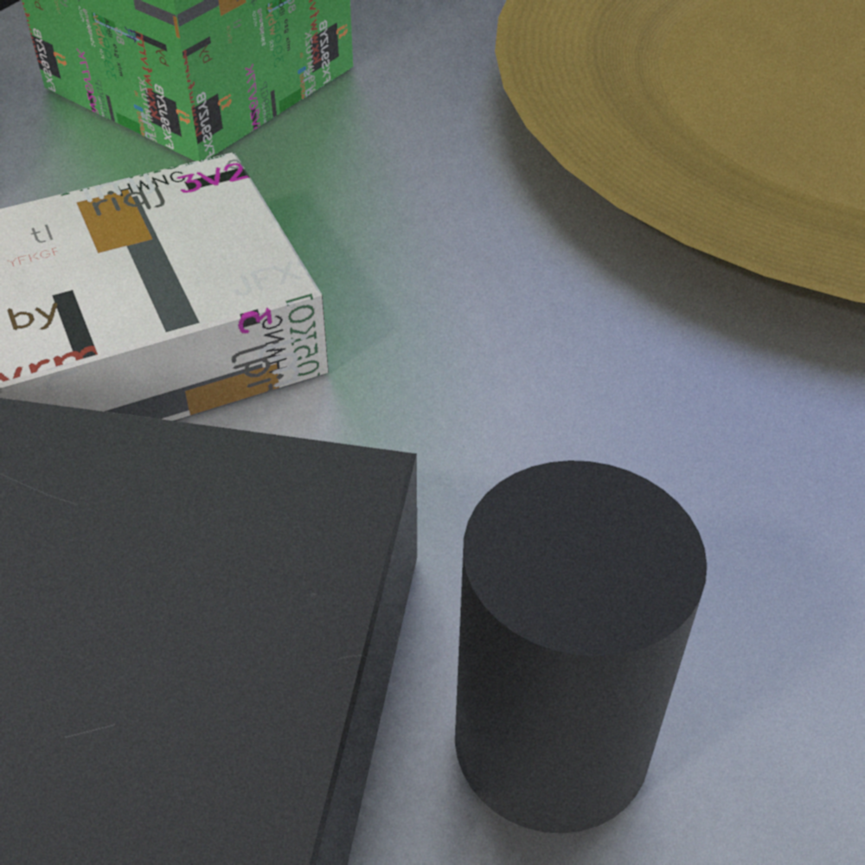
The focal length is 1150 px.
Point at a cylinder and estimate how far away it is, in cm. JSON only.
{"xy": [571, 639], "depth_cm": 16.8}
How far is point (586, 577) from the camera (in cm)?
17.6
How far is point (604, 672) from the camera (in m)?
0.17
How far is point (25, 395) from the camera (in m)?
0.26
